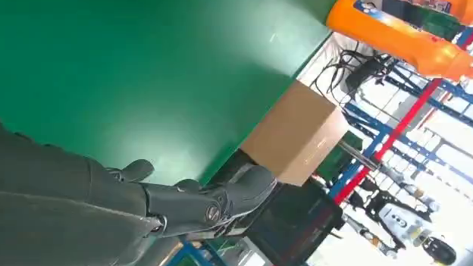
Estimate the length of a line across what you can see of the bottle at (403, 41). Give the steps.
Actual size ≈ 5.8 cm
Edges: (397, 56), (411, 26)
Apparent size = sqrt((411 - 397)^2 + (56 - 26)^2) = 33 px
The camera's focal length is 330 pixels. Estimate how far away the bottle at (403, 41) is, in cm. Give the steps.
Distance from the camera = focal length * actual size / apparent size = 330 * 5.8 / 33 = 58.0 cm
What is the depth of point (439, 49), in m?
0.563
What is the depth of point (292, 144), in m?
0.722
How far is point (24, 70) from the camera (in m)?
0.317
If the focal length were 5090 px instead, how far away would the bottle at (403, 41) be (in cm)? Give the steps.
Distance from the camera = focal length * actual size / apparent size = 5090 * 5.8 / 33 = 894.6 cm
